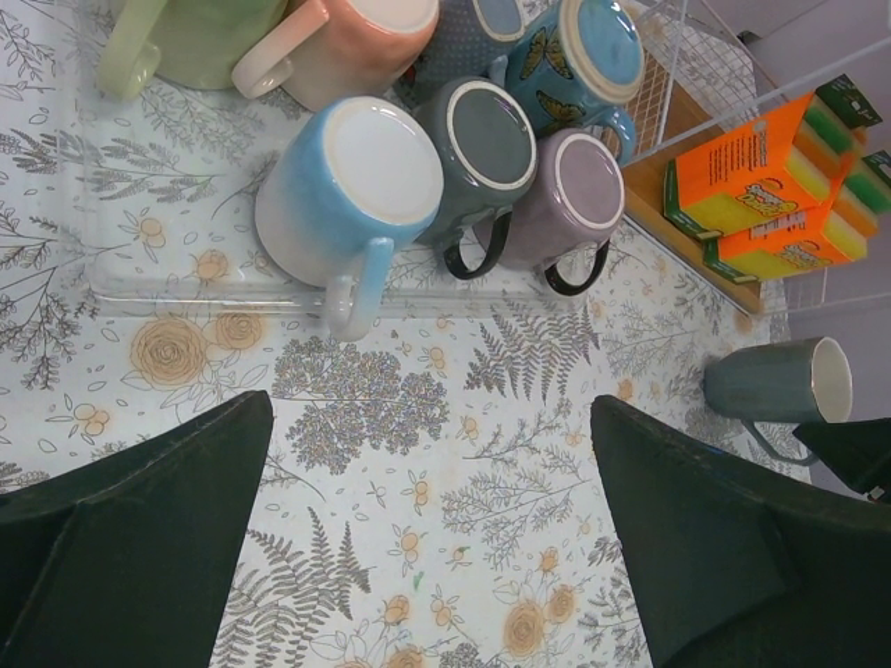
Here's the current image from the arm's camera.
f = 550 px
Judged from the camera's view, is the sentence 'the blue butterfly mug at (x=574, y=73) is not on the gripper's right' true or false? false
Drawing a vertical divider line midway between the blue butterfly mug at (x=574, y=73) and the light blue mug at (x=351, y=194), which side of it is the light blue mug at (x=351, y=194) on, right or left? left
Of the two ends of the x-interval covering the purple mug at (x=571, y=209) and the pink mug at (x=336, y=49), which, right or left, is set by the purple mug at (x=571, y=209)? right
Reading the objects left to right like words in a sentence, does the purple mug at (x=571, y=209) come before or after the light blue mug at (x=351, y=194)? after
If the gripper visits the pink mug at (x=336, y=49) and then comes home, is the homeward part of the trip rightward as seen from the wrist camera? yes
